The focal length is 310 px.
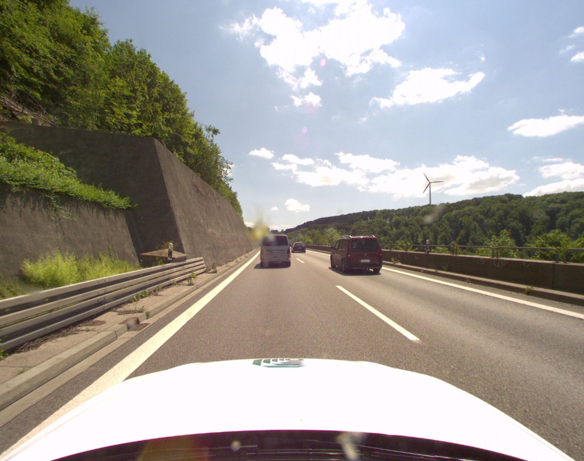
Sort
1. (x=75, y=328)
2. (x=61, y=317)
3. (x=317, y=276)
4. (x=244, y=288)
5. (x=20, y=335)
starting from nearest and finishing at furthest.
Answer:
(x=20, y=335) < (x=61, y=317) < (x=75, y=328) < (x=244, y=288) < (x=317, y=276)

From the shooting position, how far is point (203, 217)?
17997 mm

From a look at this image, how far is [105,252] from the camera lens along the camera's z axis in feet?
29.8

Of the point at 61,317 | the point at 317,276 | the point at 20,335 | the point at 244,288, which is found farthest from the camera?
the point at 317,276

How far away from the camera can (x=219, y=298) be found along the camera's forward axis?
333 inches

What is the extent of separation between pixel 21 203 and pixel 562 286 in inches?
526

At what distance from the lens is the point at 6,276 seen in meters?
5.49

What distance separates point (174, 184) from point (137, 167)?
2000mm

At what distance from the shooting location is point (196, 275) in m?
12.5

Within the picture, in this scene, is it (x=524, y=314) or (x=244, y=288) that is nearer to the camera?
(x=524, y=314)

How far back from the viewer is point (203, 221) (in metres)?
17.6

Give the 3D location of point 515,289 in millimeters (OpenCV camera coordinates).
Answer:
(6413, 1705, 9389)

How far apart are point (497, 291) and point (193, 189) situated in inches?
584

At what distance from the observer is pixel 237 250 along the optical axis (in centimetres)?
2866

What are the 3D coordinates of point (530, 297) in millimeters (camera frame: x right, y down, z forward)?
(6190, 1739, 8526)

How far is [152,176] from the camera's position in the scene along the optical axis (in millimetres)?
12477

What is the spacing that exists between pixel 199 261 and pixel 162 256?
4300 mm

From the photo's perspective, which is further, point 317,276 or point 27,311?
point 317,276

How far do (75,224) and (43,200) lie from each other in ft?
3.61

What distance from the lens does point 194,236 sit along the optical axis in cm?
1450

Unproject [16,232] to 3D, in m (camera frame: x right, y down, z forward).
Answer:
(-5.64, 0.04, 6.06)

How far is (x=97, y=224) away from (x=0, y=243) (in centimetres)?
365

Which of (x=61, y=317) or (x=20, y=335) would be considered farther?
(x=61, y=317)
